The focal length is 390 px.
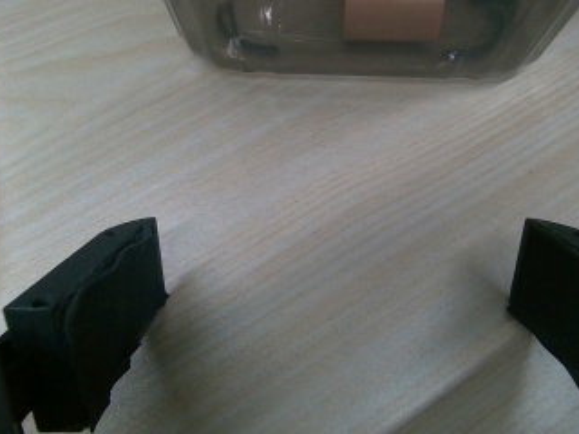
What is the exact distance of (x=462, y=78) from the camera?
0.133 m

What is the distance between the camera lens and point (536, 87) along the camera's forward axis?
131 millimetres

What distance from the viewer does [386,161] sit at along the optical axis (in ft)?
0.394

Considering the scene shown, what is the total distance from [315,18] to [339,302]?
0.106m

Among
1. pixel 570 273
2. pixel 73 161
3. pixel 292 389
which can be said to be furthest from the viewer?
pixel 73 161

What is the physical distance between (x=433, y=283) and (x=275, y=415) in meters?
0.052

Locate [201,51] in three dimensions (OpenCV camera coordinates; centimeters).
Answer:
(-3.1, -5.9, 14.2)

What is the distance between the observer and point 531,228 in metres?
0.077

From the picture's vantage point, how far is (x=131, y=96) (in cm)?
13.6

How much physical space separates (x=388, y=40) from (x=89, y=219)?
0.116 metres

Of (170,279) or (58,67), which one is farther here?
(58,67)

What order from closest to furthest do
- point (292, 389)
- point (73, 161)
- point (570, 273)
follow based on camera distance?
point (570, 273) → point (292, 389) → point (73, 161)

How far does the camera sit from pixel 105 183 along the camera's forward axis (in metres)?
0.121

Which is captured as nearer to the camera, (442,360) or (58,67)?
(442,360)

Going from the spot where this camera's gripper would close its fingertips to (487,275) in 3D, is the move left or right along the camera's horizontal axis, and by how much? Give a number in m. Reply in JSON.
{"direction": "right", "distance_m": 0.040}

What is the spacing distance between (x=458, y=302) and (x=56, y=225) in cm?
11.4

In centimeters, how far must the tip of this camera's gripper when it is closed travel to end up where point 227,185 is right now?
3.7

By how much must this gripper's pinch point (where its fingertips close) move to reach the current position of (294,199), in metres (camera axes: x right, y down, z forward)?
(-0.012, -0.013, 0.003)

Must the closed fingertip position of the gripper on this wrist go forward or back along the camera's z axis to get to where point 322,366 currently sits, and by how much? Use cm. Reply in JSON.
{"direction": "back", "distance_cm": 1.8}

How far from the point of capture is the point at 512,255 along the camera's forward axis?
0.105 m

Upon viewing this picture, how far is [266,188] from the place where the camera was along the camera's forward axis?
118 millimetres

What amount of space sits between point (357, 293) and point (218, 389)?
42mm

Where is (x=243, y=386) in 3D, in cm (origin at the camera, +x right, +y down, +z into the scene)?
(-1.1, 4.1, 9.5)

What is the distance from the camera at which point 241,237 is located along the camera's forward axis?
111 mm

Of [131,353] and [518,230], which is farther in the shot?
[518,230]

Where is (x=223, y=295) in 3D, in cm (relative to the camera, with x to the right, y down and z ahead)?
(-1.7, 2.1, 10.4)
